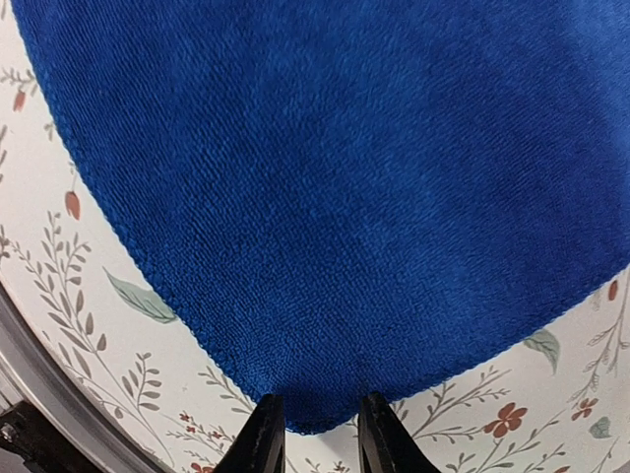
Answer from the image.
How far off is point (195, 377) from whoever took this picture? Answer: around 10 centimetres
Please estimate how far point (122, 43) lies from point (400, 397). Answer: around 13 centimetres
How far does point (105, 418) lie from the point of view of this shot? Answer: around 11 centimetres
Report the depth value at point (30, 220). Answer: around 9 centimetres
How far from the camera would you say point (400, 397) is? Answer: around 10 centimetres
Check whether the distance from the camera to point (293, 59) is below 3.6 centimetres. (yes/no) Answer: no
